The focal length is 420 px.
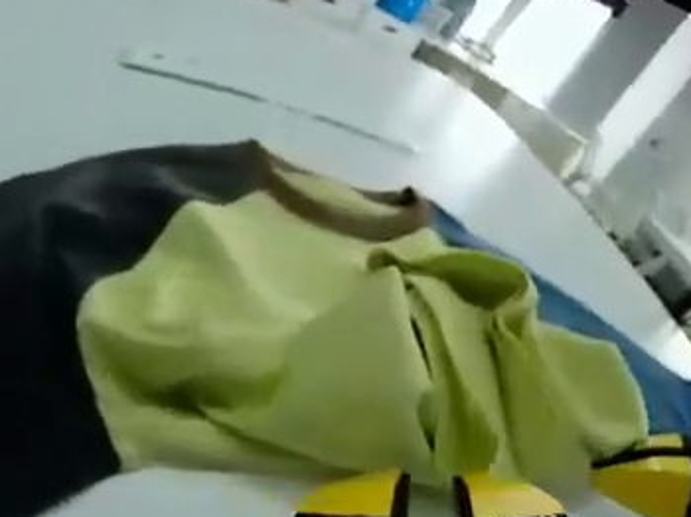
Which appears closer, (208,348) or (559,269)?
(208,348)

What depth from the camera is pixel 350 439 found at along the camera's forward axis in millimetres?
119

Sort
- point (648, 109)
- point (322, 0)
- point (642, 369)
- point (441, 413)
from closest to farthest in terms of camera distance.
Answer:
point (441, 413) < point (642, 369) < point (322, 0) < point (648, 109)

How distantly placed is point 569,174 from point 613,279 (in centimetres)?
306.6

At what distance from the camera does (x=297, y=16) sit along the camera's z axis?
2.291 feet

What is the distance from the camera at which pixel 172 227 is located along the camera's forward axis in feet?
0.551

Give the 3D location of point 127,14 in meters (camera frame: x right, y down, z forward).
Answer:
(-0.258, -0.273, 0.366)

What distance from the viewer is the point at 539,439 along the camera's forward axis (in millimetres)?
148

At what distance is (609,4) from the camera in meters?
3.619

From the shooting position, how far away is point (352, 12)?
1.982 meters

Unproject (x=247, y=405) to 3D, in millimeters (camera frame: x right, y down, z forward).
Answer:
(-32, 45, 124)

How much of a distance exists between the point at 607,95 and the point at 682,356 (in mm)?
3815

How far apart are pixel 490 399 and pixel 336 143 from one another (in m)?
0.251

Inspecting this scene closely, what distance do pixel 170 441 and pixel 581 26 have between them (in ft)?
18.286

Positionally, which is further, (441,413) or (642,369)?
(642,369)

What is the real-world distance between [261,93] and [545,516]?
1.170 ft

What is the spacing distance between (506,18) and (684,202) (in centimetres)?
352.9

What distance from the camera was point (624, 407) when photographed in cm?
15.5

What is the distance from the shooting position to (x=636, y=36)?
114.78 inches

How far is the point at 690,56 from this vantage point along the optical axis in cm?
274.1

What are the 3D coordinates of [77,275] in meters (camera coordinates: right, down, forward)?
(-0.099, 0.003, 0.131)

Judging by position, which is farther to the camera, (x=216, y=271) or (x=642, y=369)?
(x=642, y=369)

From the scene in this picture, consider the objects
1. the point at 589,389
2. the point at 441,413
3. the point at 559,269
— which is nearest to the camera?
the point at 441,413
